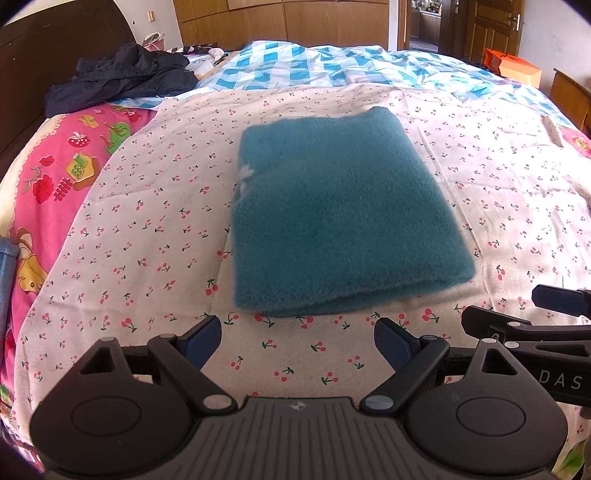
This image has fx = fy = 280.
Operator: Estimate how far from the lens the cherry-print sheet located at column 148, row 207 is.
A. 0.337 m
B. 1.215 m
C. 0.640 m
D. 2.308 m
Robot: A
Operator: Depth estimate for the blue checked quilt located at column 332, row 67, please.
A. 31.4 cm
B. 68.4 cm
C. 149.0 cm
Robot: B
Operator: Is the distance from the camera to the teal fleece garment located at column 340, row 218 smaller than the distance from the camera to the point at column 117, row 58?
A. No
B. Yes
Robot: B
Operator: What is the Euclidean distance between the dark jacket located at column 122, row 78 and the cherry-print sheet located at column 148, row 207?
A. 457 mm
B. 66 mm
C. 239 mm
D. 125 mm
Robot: A
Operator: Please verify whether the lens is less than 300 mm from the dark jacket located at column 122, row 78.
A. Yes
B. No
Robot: B
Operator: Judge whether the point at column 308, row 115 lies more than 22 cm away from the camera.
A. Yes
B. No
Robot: A
